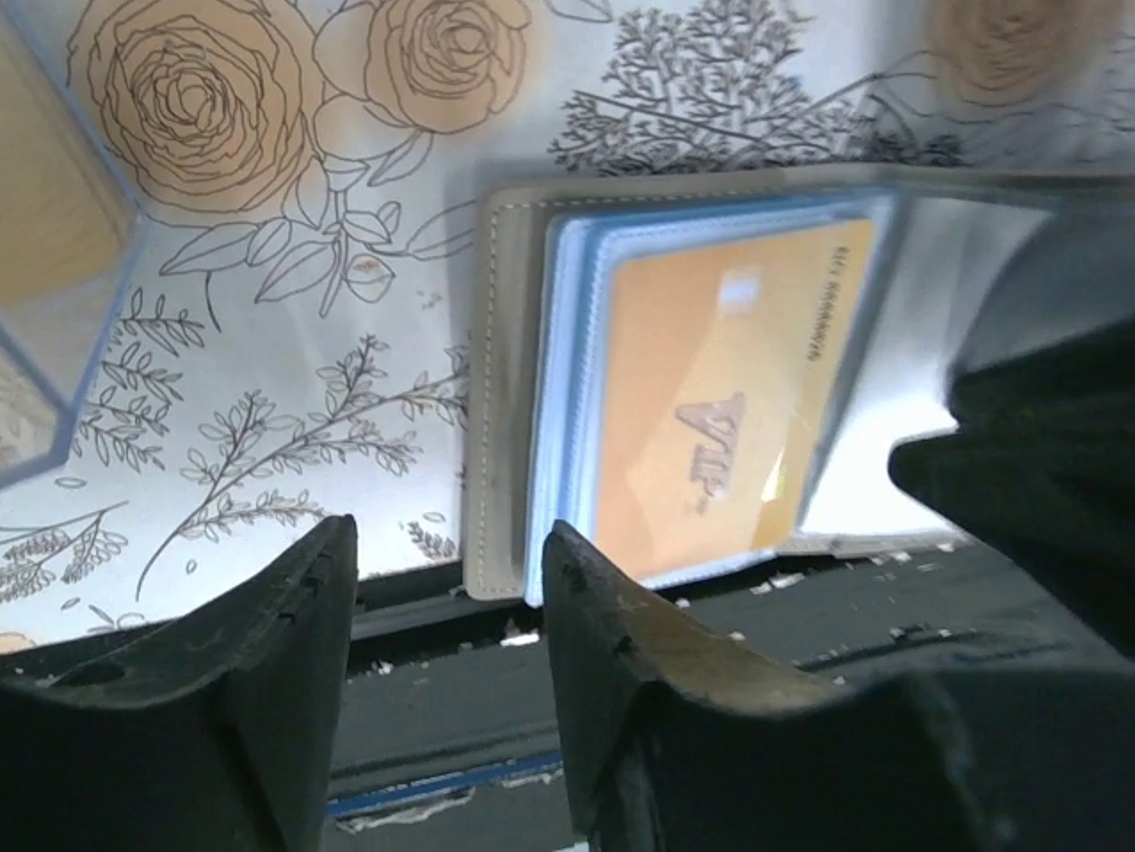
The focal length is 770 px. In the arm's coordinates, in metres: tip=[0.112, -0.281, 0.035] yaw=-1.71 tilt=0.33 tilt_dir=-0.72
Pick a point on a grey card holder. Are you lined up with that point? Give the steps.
Grey card holder: at (957, 239)
Spot straight below the gripper: (424, 451)
Offset right in the image ~ 0.105 m
Offset up in the image ~ 0.048 m
Image right, in the arm's axes = (cos(yaw), sin(yaw)) = (cos(-1.71), sin(-1.71)) = (-0.139, -0.990)
Image up, in the arm's axes = (-sin(yaw), cos(yaw)) = (0.990, -0.139)
Move = offset right * image right + offset up * image up = 0.105 * (-0.139, -0.990) + 0.048 * (0.990, -0.139) = (0.033, -0.111) m
New position = tip + move = (0.112, -0.281) + (0.033, -0.111) = (0.145, -0.392) m
Length of the move = sqrt(0.033**2 + (-0.111)**2) = 0.116 m
Lined up (within 0.02 m)? 0.116 >= 0.02, so no
